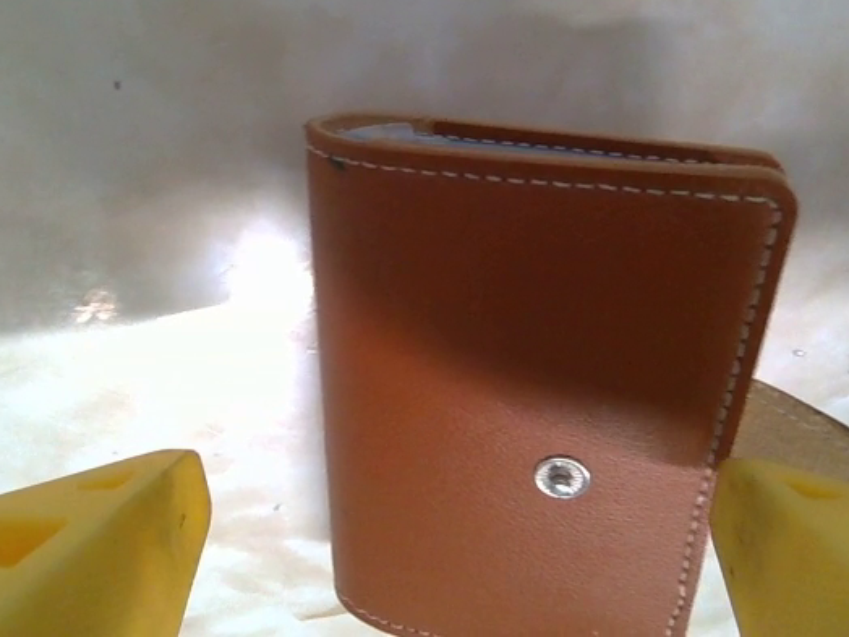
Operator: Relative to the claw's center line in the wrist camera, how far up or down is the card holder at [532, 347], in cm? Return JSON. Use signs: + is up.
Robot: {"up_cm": 1.7}
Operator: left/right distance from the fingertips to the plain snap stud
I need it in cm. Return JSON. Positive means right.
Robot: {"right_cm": 1.7}
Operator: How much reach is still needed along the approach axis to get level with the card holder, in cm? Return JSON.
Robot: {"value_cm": 1.2}
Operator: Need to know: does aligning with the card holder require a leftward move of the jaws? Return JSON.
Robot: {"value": false}
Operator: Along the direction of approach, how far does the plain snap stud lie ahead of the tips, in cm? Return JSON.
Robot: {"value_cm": 1.0}
